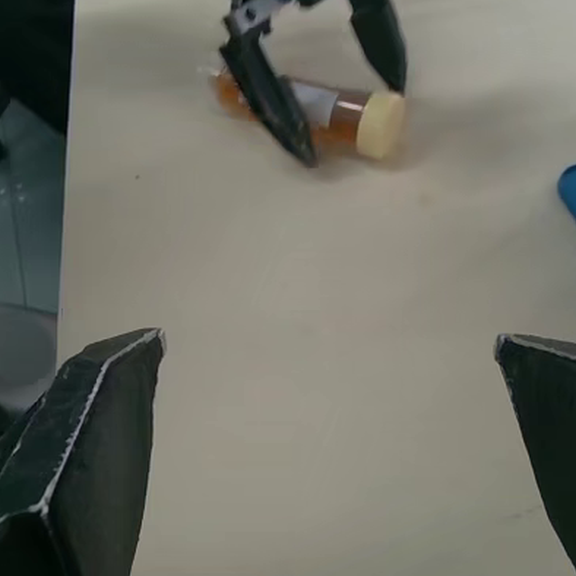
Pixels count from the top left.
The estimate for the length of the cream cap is 3.3cm.
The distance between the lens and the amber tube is 29.3cm.
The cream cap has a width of 2.2cm.
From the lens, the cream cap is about 28.9cm away.
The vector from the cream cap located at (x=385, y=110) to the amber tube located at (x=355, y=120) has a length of 1.5cm.
